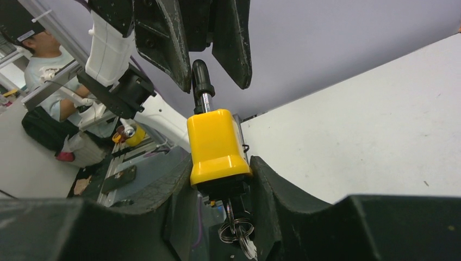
(1) The yellow lock @ (218, 156) — how wide is it in reality?
Solution: Approximately 0.024 meters.
(2) What's the distance from my viewpoint to the yellow lock @ (218, 156)?
Solution: Approximately 0.107 meters.
